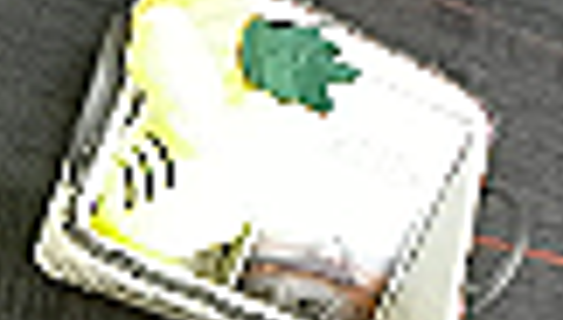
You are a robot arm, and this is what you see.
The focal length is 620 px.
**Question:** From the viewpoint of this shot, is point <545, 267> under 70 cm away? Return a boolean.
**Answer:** False

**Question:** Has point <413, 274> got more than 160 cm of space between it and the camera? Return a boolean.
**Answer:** False

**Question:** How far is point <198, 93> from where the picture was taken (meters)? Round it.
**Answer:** Approx. 0.44 m.

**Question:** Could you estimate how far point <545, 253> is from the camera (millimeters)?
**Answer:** Approx. 952 mm.

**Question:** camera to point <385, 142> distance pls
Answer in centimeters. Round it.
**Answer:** Approx. 67 cm.

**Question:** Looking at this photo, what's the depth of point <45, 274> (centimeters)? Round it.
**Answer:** Approx. 59 cm.

